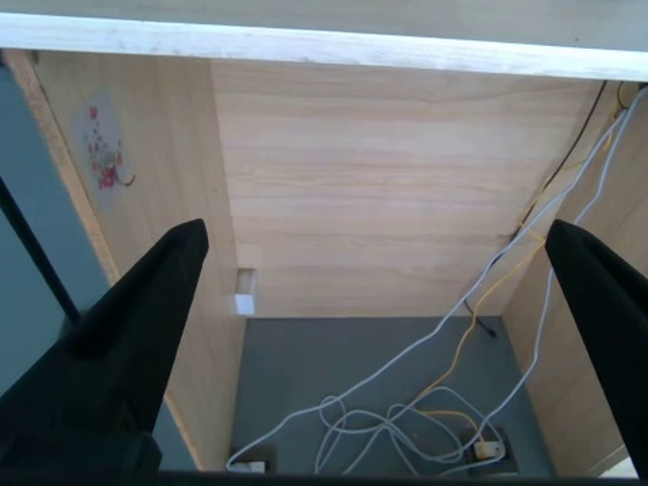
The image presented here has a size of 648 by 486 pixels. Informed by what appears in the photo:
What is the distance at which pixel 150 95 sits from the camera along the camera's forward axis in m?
0.507

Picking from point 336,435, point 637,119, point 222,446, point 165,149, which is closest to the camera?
point 165,149

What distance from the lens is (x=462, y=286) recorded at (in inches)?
49.75

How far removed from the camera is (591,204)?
955 mm

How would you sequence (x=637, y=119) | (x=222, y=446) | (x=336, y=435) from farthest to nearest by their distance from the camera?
(x=336, y=435) → (x=222, y=446) → (x=637, y=119)

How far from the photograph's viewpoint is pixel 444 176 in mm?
994

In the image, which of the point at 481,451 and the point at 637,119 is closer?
the point at 637,119

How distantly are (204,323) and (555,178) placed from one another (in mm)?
795

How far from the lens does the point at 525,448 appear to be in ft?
3.651

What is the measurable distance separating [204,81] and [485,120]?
0.531m

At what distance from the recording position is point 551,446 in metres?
1.101

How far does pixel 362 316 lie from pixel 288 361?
25.1 cm

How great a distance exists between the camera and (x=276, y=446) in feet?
3.616

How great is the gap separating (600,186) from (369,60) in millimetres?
868

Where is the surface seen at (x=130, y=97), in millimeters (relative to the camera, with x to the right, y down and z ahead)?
(-180, -135, 445)

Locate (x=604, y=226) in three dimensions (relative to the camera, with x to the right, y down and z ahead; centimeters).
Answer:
(57.9, -3.3, 92.0)

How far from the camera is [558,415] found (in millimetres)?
1075

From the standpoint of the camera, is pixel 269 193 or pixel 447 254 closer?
pixel 269 193

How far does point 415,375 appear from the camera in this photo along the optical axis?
121.9 centimetres

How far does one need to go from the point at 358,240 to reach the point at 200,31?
2.929 feet

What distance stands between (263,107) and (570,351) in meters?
0.859

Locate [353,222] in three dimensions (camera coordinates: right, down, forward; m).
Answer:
(0.071, -0.043, 1.077)
